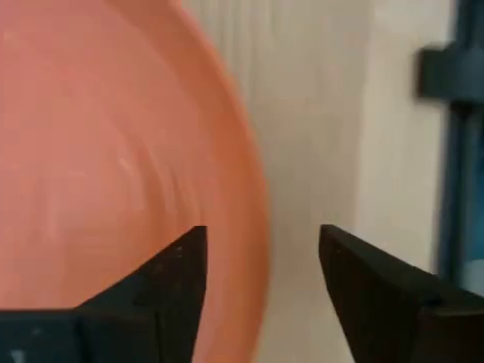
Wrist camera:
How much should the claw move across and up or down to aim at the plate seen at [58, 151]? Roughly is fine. 85 millimeters to the left; 21 millimeters up
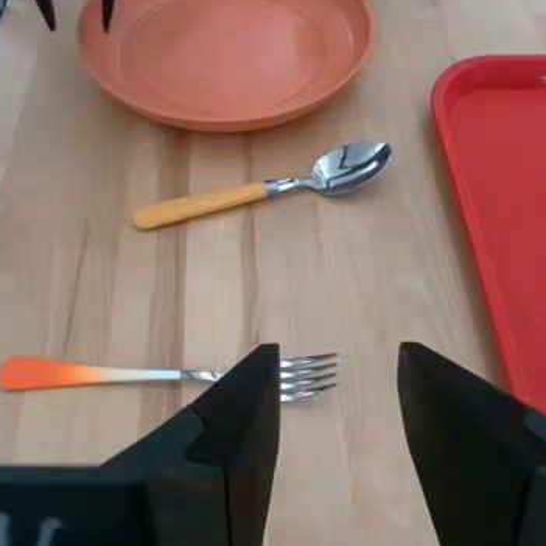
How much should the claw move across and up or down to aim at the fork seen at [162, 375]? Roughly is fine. 84 millimeters to the left; 106 millimeters down
